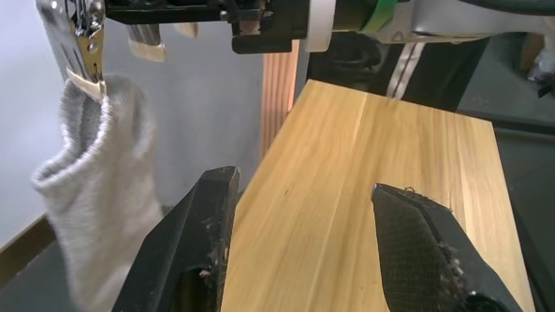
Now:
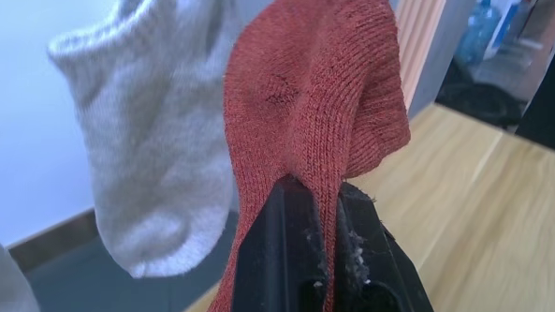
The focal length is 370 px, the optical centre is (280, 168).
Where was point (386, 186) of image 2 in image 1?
[293, 164]
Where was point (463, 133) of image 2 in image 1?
[339, 102]
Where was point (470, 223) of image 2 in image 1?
[358, 176]
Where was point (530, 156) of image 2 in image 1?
[388, 110]
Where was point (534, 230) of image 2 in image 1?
[401, 168]
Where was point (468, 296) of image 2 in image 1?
[368, 231]
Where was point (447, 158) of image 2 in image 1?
[332, 127]
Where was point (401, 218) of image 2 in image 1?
[310, 187]
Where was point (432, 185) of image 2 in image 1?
[326, 153]
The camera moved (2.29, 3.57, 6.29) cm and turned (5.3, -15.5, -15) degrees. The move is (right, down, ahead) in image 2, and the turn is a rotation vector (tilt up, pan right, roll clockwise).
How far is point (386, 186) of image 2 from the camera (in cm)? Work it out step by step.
Same point in image 1: (293, 164)
Lens distortion: small
Without the rotation = (293, 164) rotated by (-5.3, 15.5, 15) degrees = (392, 216)
Parallax in y = 216 - 186 = 30 px
Pixels from centre = 216 - 168 = 48 px
Depth = (focal length · move down - pixels from centre · move ahead) / parallax = (370 · 3.57 - 48 · 6.29) / 30 = (1320.9 - 301.92) / 30 = 1018.98 / 30 = 34.0 cm
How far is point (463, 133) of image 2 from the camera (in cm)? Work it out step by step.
Same point in image 1: (339, 102)
Lens distortion: small
Without the rotation = (339, 102) rotated by (-5.3, 15.5, 15) degrees = (459, 165)
Parallax in y = 165 - 133 = 32 px
Pixels from centre = 165 - 168 = -3 px
Depth = (focal length · move down - pixels from centre · move ahead) / parallax = (370 · 3.57 - (-3) · 6.29) / 32 = (1320.9 - (-18.87)) / 32 = 1339.77 / 32 = 41.9 cm
